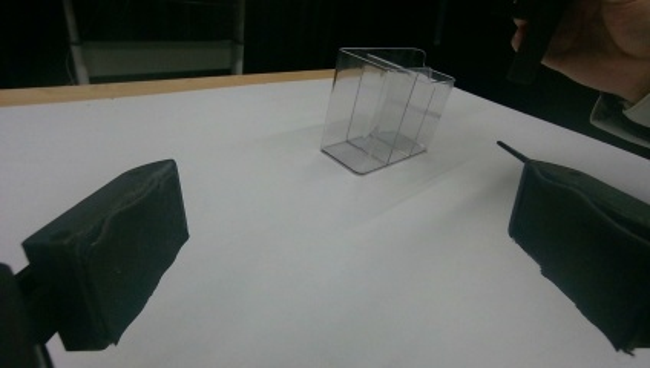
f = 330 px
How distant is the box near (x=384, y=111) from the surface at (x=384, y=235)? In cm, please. 11.2 centimeters
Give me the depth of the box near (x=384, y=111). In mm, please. 294 millimeters
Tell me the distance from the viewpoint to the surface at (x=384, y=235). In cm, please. 25.2 centimeters
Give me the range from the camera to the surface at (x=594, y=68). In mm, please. 290 millimeters
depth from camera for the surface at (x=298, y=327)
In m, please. 0.175 meters
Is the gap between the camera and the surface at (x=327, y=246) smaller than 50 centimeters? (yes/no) yes
